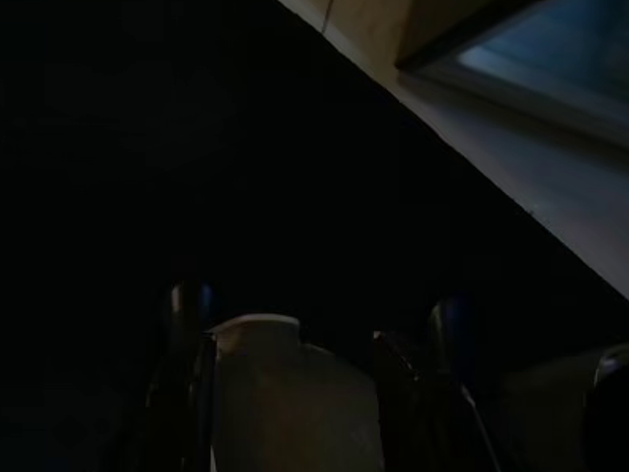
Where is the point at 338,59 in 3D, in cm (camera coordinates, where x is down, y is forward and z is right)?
(-17.2, 63.8, 2.3)

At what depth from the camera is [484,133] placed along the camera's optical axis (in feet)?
2.243

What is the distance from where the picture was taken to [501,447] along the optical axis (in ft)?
0.255

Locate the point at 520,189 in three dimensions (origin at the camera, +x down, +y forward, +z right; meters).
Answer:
(-0.049, 0.705, 0.219)

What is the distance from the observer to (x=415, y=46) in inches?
24.74

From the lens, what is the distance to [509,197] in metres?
0.697

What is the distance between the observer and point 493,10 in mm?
507

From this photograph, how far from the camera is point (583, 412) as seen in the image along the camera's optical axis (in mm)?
394

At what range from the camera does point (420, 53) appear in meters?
0.617

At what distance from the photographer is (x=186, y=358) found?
0.092 metres

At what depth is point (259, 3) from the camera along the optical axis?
620 mm

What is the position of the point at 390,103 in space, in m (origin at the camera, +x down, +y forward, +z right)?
(-0.131, 0.652, 0.075)
